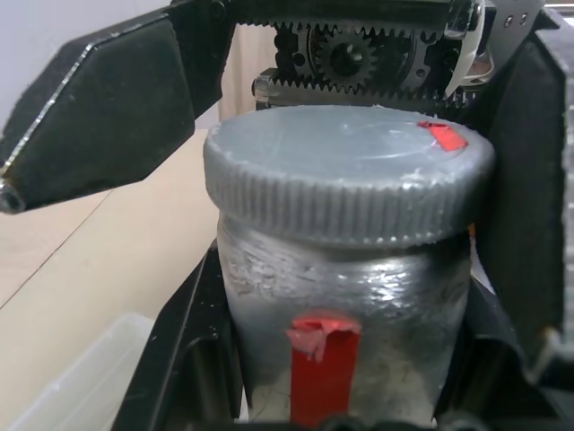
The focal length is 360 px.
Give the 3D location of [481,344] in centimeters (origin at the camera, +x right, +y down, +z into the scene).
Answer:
(3.3, 2.2, 5.9)

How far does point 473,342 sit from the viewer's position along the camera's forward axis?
2.33 inches

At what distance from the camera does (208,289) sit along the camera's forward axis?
0.221 ft

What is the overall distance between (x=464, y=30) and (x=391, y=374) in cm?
7.4

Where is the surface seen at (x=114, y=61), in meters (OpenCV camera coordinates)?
(-0.030, -0.027, 0.061)

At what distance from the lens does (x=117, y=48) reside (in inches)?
2.39

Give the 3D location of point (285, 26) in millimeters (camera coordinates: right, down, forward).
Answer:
(0, -50, 92)

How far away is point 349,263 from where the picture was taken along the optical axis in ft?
0.173

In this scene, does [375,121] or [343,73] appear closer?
[375,121]

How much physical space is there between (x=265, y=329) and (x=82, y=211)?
1.451 feet

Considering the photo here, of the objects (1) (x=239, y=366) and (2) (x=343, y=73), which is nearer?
(1) (x=239, y=366)

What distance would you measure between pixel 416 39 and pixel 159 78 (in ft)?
0.198

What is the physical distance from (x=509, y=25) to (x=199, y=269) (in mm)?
82

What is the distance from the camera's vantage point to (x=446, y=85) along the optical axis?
87 mm

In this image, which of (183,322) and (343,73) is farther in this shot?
(343,73)

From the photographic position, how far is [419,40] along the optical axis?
0.273 feet

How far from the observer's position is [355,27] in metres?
0.085

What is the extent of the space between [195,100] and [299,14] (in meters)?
0.034

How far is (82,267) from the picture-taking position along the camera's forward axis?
13.25 inches

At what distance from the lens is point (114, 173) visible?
66 mm

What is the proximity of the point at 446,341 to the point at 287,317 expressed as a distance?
28 mm
